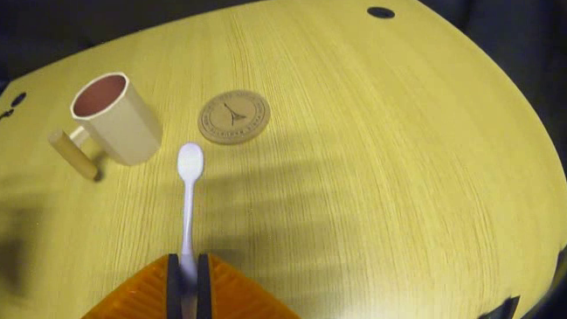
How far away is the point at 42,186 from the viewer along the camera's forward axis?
294mm

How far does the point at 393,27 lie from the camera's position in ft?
1.42

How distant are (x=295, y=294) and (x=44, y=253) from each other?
0.29m

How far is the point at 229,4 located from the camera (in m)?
0.52

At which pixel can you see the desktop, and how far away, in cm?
[360, 164], 29.0 cm

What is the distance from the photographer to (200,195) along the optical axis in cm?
28.2

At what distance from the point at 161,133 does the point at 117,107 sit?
0.292 feet

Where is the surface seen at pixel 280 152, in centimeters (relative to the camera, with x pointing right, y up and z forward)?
(-0.4, 0.8, 30.7)

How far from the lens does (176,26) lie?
51.4 centimetres

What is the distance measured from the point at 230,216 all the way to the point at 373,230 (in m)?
0.14

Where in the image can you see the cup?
[114, 117]

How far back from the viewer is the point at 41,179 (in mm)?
301

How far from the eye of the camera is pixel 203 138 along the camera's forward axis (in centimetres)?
32.9

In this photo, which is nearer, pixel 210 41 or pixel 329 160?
pixel 329 160

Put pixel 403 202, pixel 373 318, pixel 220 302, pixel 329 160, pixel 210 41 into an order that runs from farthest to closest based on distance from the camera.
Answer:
pixel 210 41, pixel 329 160, pixel 403 202, pixel 373 318, pixel 220 302

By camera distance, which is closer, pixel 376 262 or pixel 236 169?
pixel 376 262

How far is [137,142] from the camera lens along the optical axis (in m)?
0.28

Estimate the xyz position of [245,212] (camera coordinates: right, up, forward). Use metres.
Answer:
(-0.035, -0.058, 0.268)

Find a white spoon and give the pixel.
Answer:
(190,192)

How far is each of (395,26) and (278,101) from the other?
29.9 centimetres
